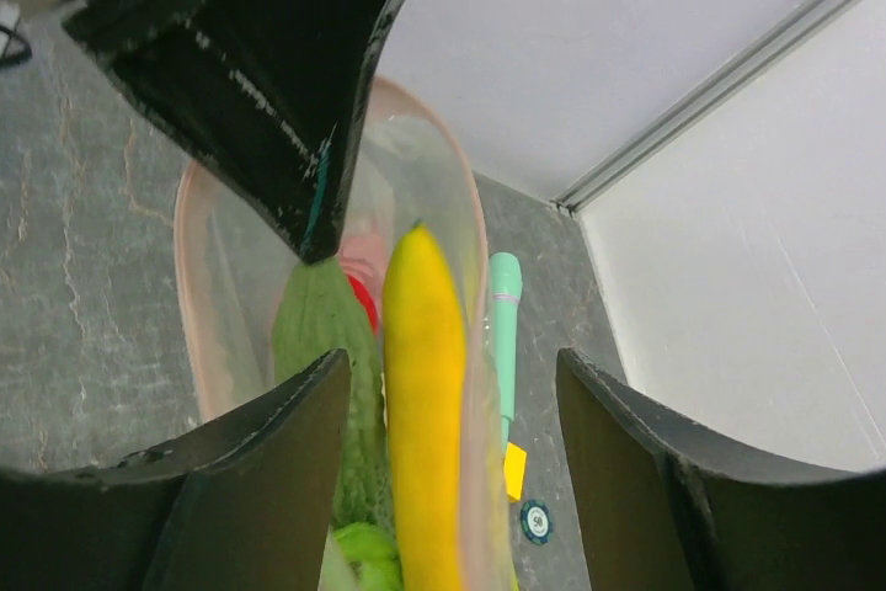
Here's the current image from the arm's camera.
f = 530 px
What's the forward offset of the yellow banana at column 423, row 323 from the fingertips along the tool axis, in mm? approx. 25mm
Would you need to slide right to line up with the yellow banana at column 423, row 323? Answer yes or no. no
